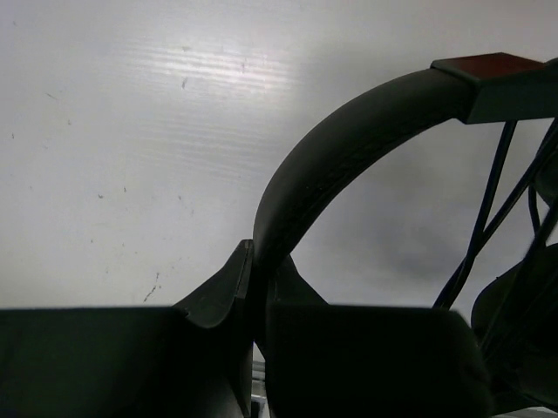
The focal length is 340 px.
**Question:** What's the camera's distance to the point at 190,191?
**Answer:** About 0.306 meters from the camera.

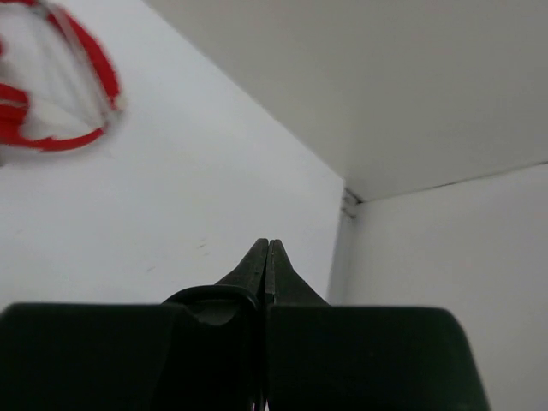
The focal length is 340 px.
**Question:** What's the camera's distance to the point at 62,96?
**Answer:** About 0.393 meters from the camera.

